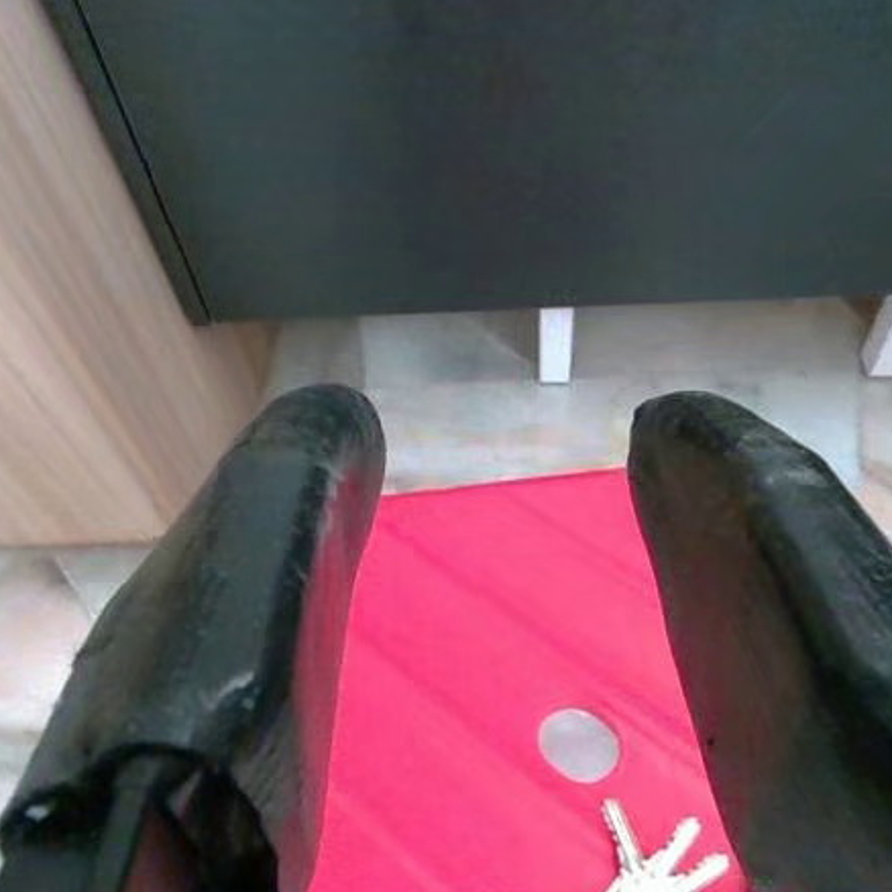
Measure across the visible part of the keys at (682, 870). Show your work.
Physical size ~ 3.9 cm
Endpoints: (618, 870), (726, 870)
Size in the image = 726 - 618 = 108 px
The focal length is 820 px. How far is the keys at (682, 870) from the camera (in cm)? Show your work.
Distance = focal length * physical size / size in the image = 820 * 3.9 / 108 = 29.6 cm
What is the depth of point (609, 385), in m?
1.039
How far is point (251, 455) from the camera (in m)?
0.073
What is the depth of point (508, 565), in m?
0.389
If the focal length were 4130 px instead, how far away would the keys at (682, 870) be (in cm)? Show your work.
Distance = focal length * physical size / size in the image = 4130 * 3.9 / 108 = 149.1 cm
